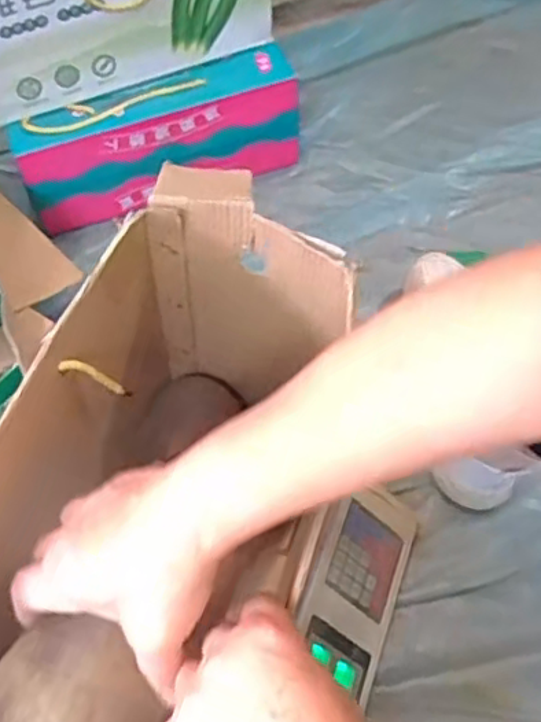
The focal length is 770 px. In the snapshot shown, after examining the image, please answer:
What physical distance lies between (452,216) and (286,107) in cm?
24.0

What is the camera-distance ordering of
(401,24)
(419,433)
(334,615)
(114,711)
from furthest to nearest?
(401,24), (334,615), (114,711), (419,433)

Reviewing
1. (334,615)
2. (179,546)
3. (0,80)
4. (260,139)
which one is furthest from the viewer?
(260,139)

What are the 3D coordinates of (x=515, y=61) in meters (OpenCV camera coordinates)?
(0.337, -0.415, 1.064)

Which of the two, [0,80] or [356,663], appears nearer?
[356,663]

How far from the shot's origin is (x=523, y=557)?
721 millimetres

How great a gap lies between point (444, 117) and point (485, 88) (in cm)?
6.6

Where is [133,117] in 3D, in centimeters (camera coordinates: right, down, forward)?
(-15.6, -27.8, 85.3)

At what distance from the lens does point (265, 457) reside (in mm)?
317

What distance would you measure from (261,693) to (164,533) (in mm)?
73

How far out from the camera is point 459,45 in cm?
108.7

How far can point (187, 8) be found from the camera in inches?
32.61

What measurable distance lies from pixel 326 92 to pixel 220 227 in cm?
62.0

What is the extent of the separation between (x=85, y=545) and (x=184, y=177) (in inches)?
11.06

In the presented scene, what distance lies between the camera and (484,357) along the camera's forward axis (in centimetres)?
28.1

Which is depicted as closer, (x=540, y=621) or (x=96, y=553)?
(x=96, y=553)

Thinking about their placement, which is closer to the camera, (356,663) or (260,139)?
(356,663)

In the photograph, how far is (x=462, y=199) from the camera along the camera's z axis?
3.133ft

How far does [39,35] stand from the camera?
0.78 metres

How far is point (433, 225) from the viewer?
0.93m

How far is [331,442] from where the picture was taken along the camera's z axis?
1.008ft

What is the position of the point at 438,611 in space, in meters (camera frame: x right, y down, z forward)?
(0.146, 0.219, 0.709)

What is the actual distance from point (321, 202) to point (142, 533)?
68.8 cm
